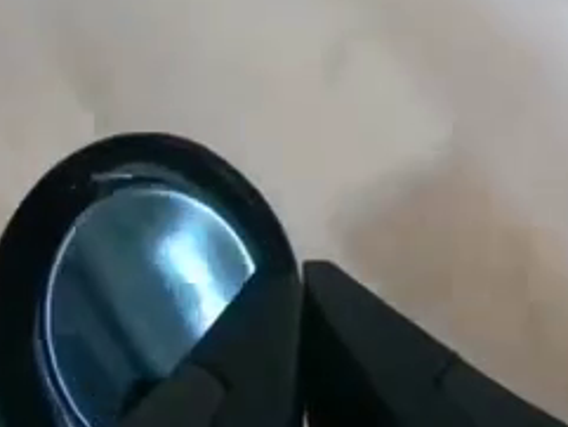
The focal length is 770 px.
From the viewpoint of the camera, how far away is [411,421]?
6.5cm

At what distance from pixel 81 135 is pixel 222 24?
0.204 feet

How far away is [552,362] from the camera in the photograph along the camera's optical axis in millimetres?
199

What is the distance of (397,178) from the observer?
227 mm

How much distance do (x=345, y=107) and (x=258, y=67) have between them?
3.4 centimetres

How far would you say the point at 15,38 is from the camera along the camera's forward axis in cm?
28.0

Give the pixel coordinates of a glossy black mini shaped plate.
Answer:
[111,279]

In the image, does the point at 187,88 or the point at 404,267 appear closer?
the point at 404,267

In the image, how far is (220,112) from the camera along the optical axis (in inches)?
9.77

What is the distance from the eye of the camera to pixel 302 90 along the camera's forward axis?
0.24 metres

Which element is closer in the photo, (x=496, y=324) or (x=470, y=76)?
(x=496, y=324)

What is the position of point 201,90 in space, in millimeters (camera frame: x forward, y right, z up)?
(253, -28, 41)

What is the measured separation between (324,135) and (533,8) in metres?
0.08

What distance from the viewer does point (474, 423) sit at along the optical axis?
64mm

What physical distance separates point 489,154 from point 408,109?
0.03 meters

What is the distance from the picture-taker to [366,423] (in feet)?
0.24

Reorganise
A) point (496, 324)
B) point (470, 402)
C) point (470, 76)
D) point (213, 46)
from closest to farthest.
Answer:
point (470, 402)
point (496, 324)
point (470, 76)
point (213, 46)

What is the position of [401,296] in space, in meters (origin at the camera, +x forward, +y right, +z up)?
(0.213, 0.032, -0.022)
